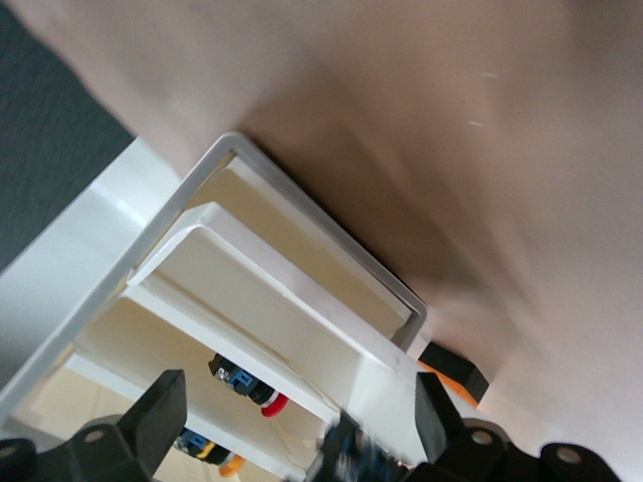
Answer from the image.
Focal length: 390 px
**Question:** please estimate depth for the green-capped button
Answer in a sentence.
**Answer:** I can't spot any green-capped button.

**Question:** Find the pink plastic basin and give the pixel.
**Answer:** I don't see the pink plastic basin anywhere in the frame.

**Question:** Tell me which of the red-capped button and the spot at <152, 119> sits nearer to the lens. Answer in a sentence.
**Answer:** The closer one is the red-capped button.

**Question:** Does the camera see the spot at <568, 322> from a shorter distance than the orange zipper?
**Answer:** This photo doesn't show any orange zipper.

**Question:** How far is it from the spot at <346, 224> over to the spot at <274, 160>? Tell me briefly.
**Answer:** About 3.6 inches, straight-line.

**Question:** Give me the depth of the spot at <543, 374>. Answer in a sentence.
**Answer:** It's 14.5 inches away.

